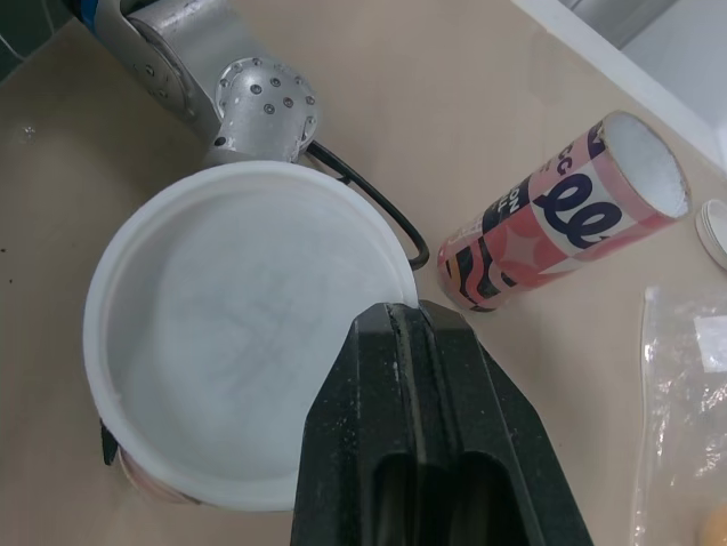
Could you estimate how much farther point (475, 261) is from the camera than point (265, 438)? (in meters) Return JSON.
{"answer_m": 0.199}

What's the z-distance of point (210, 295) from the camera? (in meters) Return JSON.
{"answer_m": 0.107}

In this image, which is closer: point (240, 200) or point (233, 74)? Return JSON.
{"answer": "point (240, 200)"}

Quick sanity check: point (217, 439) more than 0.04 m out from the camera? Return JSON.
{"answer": true}

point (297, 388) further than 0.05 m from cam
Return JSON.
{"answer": true}

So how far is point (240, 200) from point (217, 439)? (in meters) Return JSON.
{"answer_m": 0.054}

